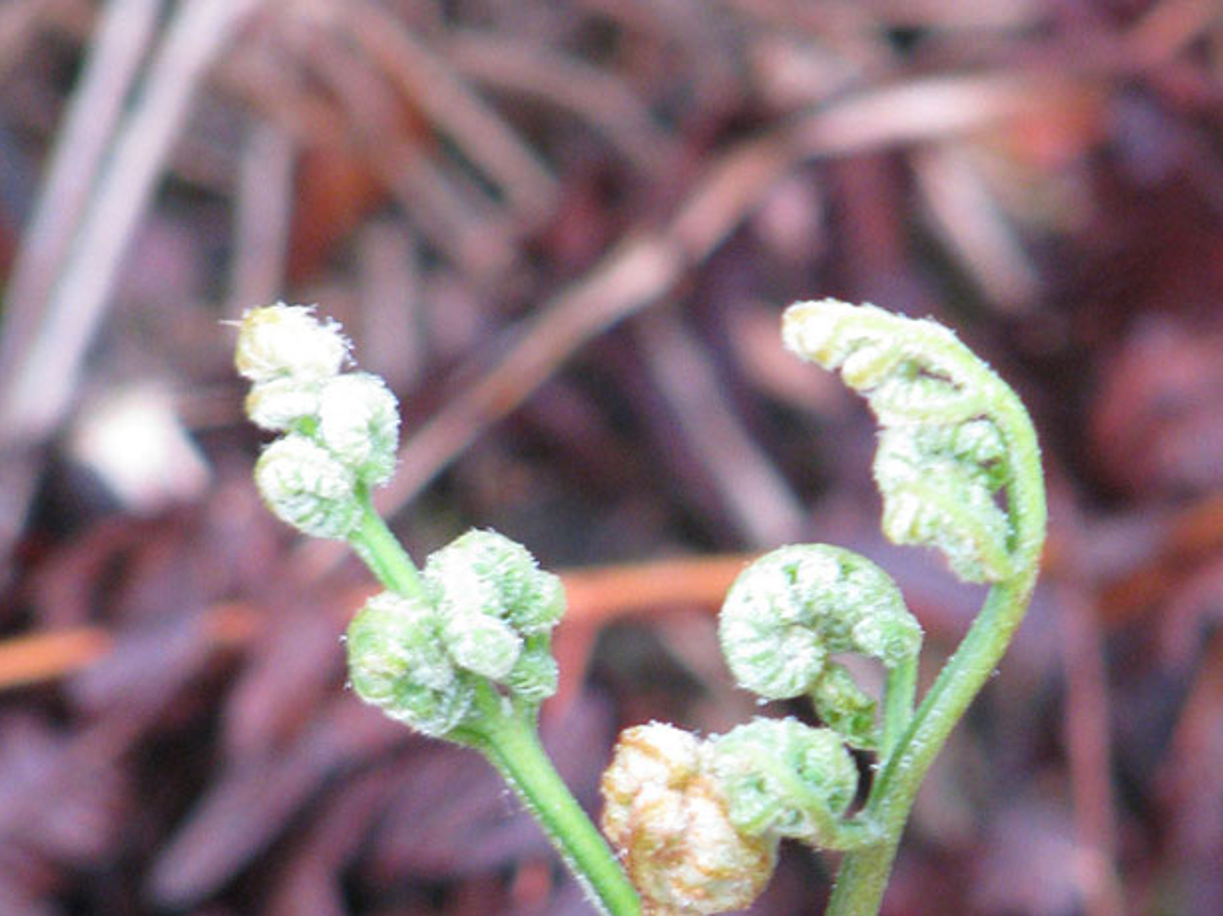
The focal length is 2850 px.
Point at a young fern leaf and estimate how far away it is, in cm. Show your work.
Pixel: (935, 435)
Edge pixels: (833, 299), (1026, 568)
Span in pixels = sqrt((1026 - 833)^2 + (568 - 299)^2) = 331 px
Physical span: about 3.0 cm
Depth = focal length * physical span / span in pixels = 2850 * 3.0 / 331 = 25.8 cm
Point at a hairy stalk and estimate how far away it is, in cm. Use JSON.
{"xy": [859, 913], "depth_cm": 25.9}
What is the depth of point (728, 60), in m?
0.55
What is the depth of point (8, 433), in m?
0.49
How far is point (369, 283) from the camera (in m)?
0.54
